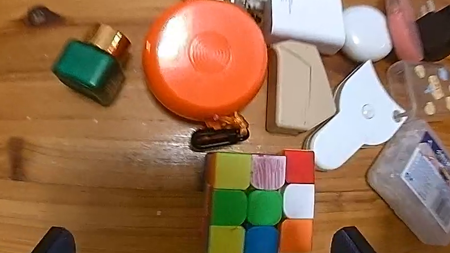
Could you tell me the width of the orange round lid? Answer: 7.1 centimeters.
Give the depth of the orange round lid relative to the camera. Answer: 17.6 centimeters.
